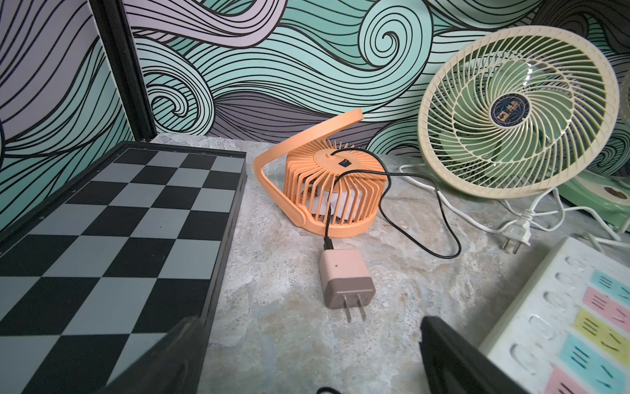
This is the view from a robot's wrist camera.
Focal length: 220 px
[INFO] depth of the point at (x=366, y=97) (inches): 17.6
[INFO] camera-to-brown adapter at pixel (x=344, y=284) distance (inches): 7.5
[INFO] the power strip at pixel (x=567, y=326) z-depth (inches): 7.1
